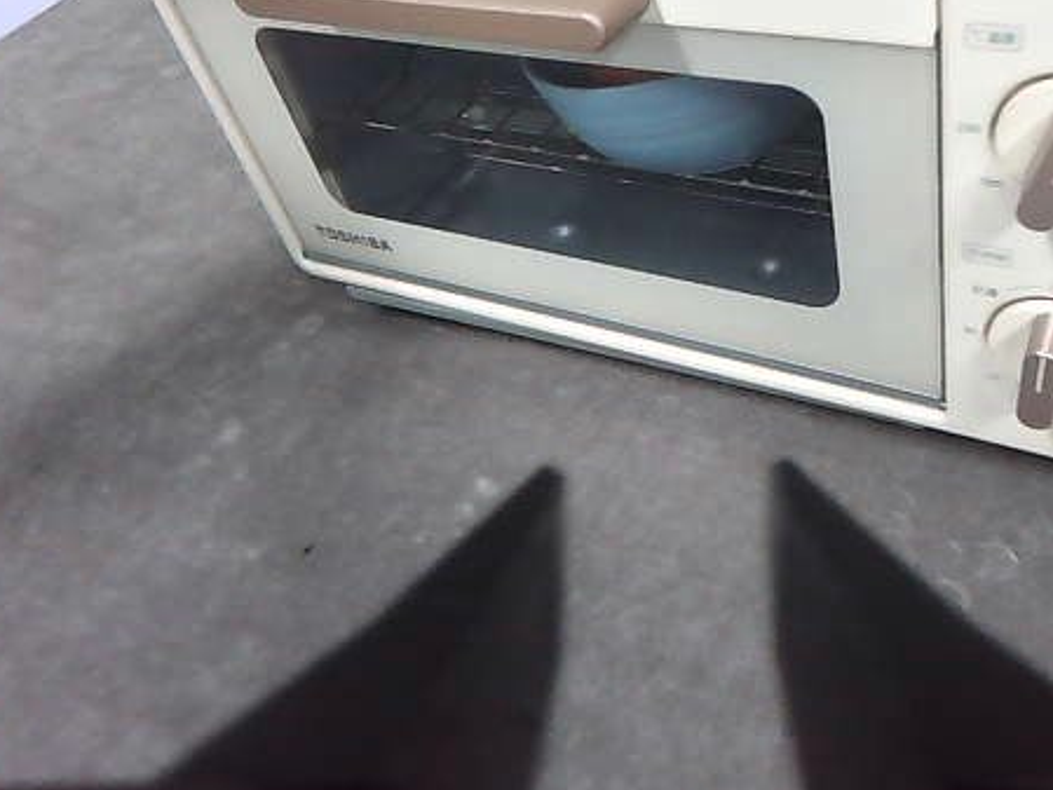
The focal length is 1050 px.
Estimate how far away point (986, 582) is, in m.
0.34
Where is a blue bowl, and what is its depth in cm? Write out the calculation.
Pixel: (671, 125)
Opposite edges: (557, 113), (788, 135)
Size in the image = sqrt((788 - 557)^2 + (135 - 113)^2) = 232 px
Physical size ≈ 8.2 cm
Distance = focal length * physical size / size in the image = 1050 * 8.2 / 232 = 37.1 cm
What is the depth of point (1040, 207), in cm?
25.8
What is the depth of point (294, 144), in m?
0.43
